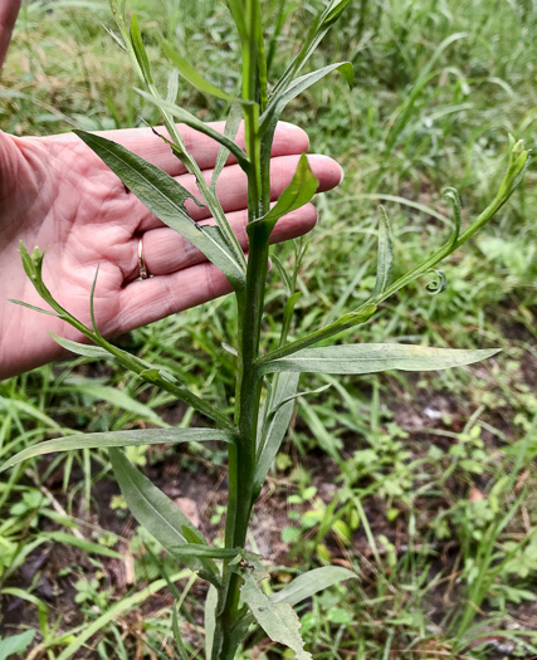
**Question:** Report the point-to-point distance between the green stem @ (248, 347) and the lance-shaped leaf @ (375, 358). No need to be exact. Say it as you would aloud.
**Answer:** four centimetres

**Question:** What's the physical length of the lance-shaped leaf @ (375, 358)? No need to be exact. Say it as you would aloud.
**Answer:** eight centimetres

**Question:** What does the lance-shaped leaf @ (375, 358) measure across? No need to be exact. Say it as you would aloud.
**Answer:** one centimetre

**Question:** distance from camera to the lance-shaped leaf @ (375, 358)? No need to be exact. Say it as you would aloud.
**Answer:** twenty-six centimetres

